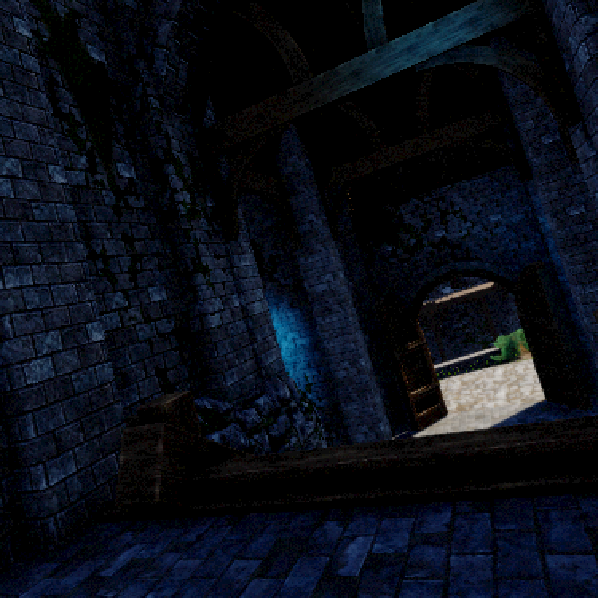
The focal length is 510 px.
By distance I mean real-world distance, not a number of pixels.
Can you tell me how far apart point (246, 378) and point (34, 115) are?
4117 millimetres

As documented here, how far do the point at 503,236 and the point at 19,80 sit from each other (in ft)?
41.6

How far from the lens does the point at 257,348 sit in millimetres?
7389

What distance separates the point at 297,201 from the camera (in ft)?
40.6

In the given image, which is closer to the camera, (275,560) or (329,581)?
(329,581)

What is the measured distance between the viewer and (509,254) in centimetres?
1420

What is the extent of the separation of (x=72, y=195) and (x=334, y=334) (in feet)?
27.5

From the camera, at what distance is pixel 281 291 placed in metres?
13.1

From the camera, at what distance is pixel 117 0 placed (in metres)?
6.24

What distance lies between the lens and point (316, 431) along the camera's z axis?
25.6 feet

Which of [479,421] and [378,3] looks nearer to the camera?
[378,3]

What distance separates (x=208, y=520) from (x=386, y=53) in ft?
18.4

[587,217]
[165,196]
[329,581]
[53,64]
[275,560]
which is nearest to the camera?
[329,581]

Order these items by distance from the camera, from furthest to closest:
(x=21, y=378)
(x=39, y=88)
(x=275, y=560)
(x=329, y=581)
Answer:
(x=39, y=88) > (x=21, y=378) > (x=275, y=560) > (x=329, y=581)

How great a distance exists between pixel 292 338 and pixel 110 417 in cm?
889

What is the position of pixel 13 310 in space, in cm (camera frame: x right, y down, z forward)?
(-217, 8, 360)

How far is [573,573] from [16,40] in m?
5.37

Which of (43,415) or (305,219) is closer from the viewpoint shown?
(43,415)

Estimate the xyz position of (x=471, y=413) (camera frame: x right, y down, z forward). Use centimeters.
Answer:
(440, 294, 1471)

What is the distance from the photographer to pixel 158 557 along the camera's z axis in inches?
123

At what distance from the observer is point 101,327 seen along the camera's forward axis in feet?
14.6

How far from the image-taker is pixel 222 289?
681cm

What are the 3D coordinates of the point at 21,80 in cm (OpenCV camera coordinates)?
(-252, -199, 415)
